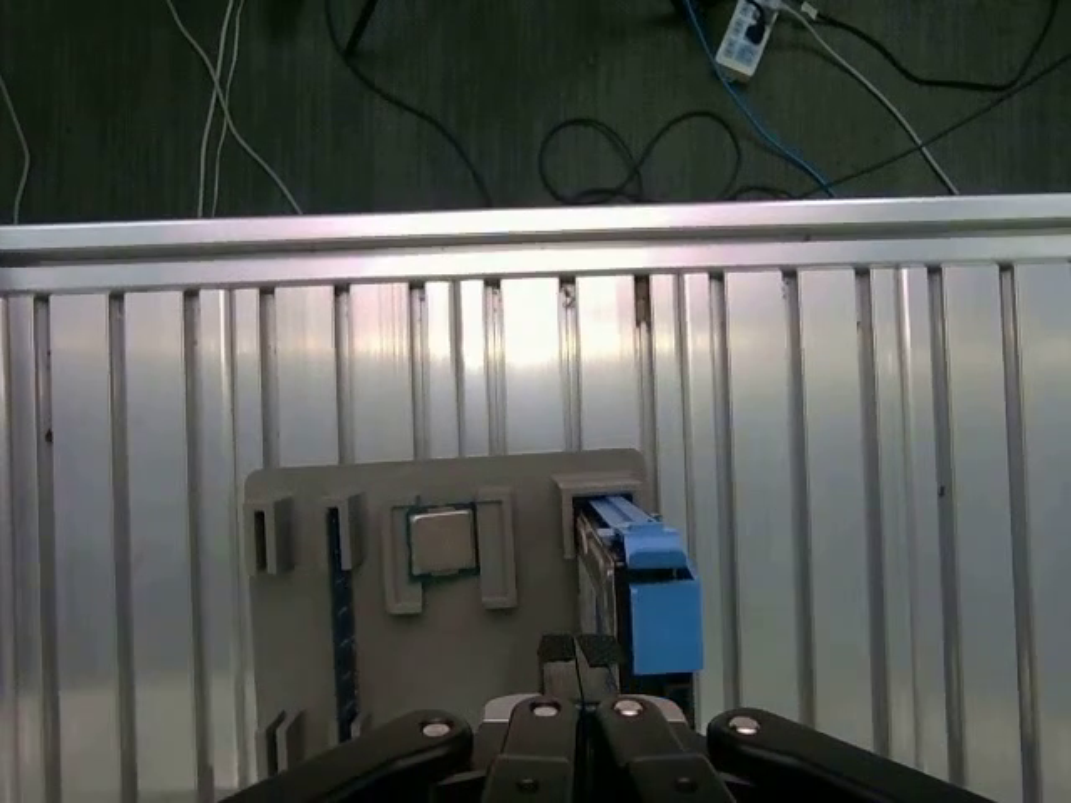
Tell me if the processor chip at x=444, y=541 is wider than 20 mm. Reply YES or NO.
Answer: YES
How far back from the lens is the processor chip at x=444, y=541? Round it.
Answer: 33 cm
